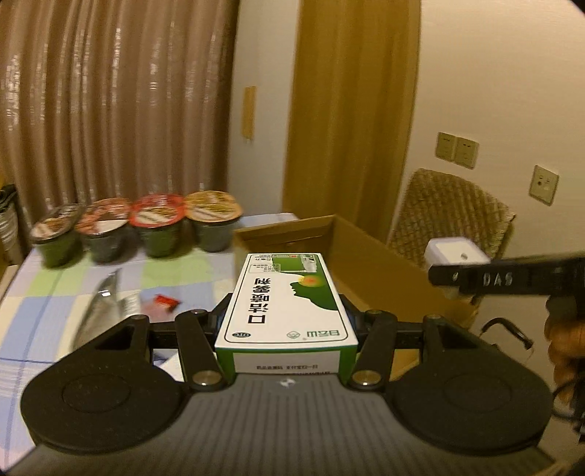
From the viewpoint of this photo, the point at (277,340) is 8.6cm away.
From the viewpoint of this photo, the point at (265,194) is 95.3cm away.
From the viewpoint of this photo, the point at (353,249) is 51.0cm away.
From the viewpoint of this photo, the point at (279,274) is 13.4cm away.
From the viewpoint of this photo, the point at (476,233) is 67.3cm away.
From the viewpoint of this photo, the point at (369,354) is 7.2cm away.
